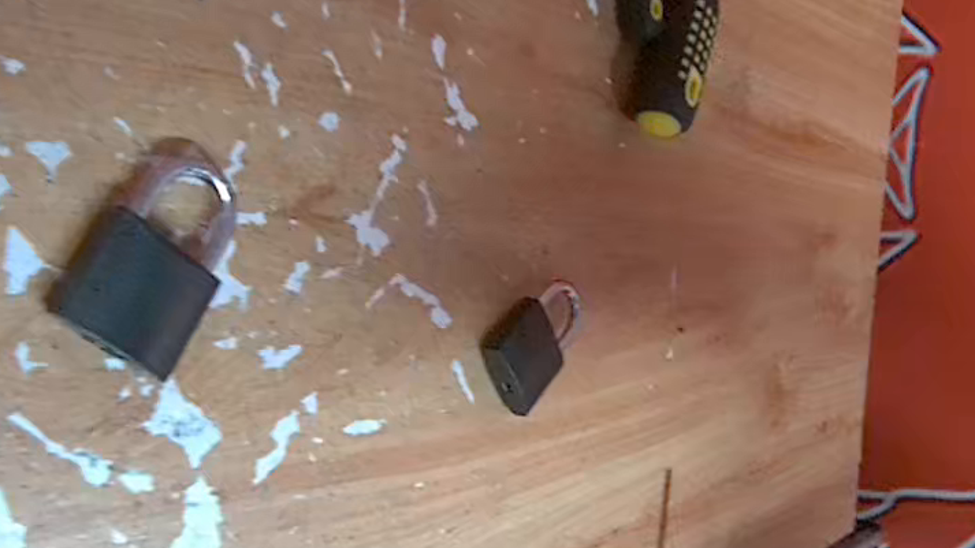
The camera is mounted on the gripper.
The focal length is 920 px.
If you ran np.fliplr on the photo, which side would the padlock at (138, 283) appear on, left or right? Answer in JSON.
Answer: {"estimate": "right"}
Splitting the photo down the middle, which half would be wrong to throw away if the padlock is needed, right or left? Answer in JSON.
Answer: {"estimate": "left"}
